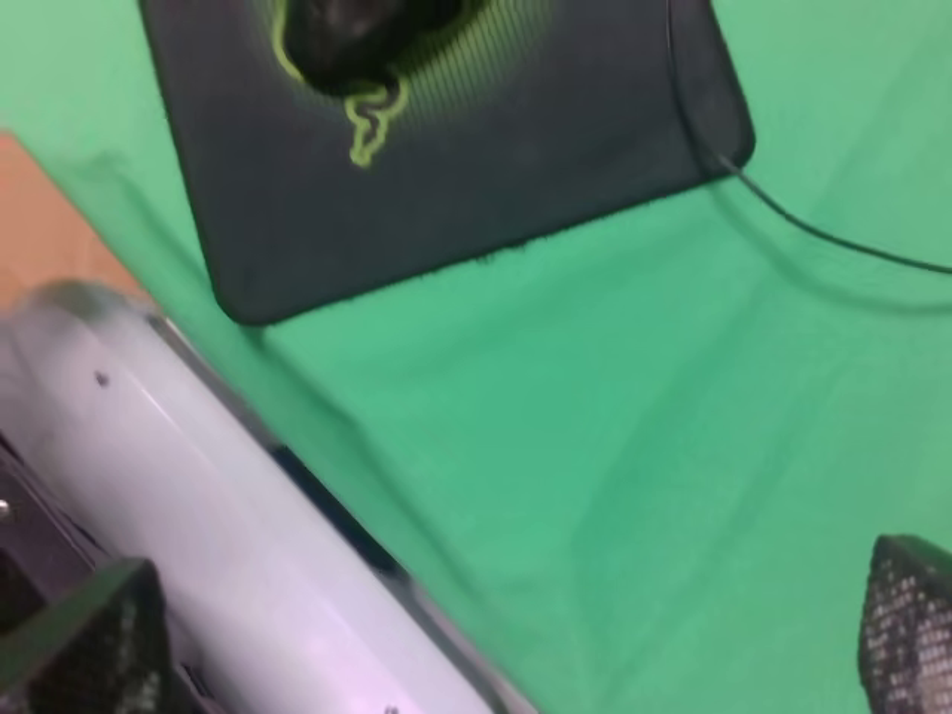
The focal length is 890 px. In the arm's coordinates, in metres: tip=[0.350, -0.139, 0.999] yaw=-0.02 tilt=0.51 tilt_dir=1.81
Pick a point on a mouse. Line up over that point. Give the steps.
Mouse: pixel (342, 43)
Spot straight below the gripper: (572, 493)
Error right in the image ≈ -0.094 m
Error up in the image ≈ 0.195 m
Image right, in the arm's axes = (cos(yaw), sin(yaw)) = (cos(-0.02), sin(-0.02)) = (1.000, -0.020)
Image up, in the arm's axes = (-sin(yaw), cos(yaw)) = (0.020, 1.000)
Move = error right × image right + error up × image up = -0.094 × (1.000, -0.020) + 0.195 × (0.020, 1.000) = (-0.090, 0.197) m
Target = tip + move = (0.350, -0.139) + (-0.090, 0.197) = (0.260, 0.058) m
Distance to move = √((-0.090)² + 0.197²) = 0.217 m
Lined up to begin with (within 0.02 m)? 0.217 ≥ 0.02, so no
